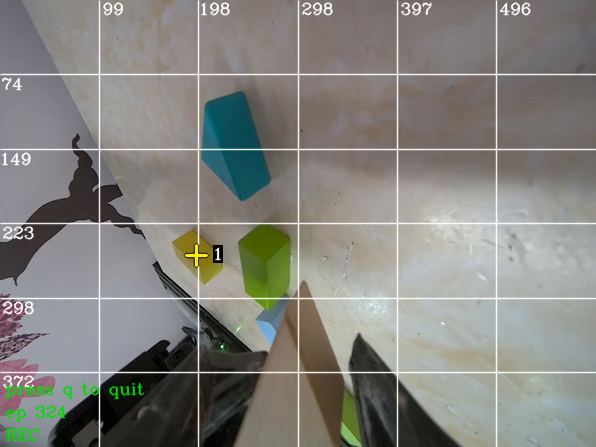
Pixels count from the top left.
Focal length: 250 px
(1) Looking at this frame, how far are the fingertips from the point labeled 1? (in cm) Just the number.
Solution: 23.6
